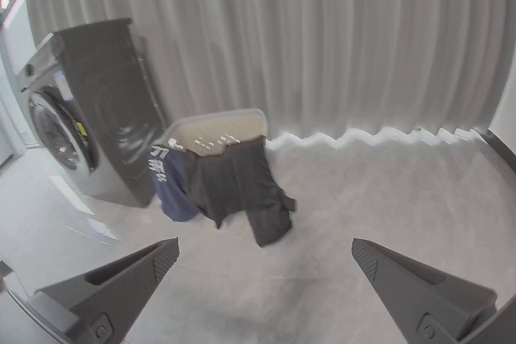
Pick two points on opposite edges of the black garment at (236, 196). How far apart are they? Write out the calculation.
Physical size ≈ 30.3 cm
Endpoints: (193, 204), (280, 188)
Apparent size = √((280 − 193)² + (204 − 188)²) = 88 px
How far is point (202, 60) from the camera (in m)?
0.933
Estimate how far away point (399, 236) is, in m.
0.555
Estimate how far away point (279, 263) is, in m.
0.568
